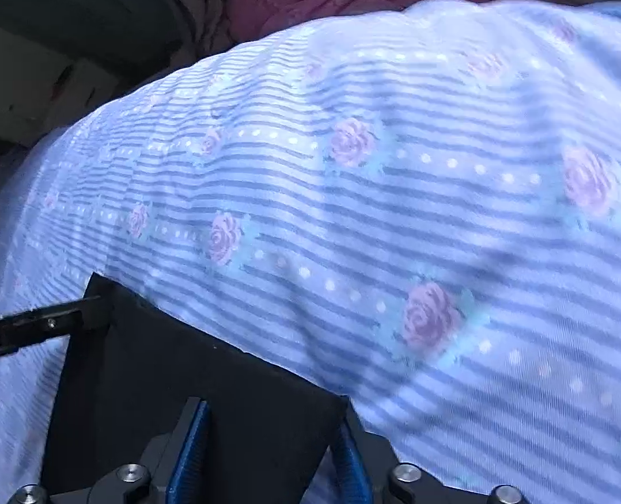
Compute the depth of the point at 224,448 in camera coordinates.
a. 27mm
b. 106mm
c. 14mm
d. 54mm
b.
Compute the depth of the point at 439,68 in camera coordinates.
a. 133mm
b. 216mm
a.
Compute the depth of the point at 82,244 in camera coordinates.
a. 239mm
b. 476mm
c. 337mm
a.
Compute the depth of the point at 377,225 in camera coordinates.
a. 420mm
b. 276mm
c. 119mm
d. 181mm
c.
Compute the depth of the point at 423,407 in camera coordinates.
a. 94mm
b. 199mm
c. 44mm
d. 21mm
a.
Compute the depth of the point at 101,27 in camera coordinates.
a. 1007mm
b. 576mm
a.
